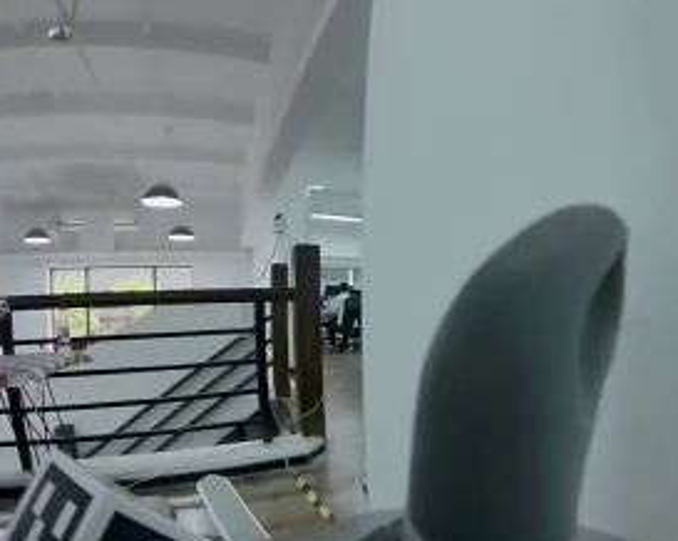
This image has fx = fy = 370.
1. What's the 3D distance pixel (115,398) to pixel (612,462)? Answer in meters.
2.58 m
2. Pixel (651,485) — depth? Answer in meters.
0.24 m
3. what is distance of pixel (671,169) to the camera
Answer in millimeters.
255 mm
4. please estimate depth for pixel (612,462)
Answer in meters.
0.29 m
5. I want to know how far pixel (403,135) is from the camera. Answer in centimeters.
81 cm
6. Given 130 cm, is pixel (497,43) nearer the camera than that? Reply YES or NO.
YES
